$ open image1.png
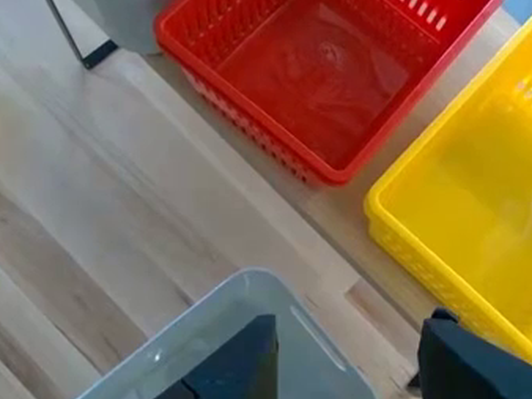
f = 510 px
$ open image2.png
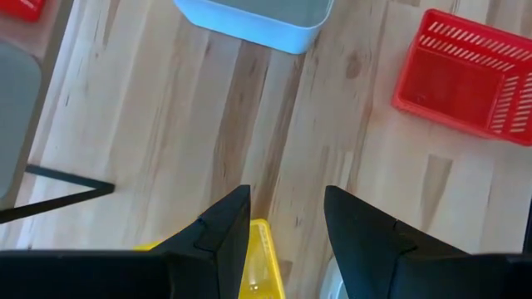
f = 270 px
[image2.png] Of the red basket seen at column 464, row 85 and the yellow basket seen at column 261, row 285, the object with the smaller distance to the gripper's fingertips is the yellow basket.
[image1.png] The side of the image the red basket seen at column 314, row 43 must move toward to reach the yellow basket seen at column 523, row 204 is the right.
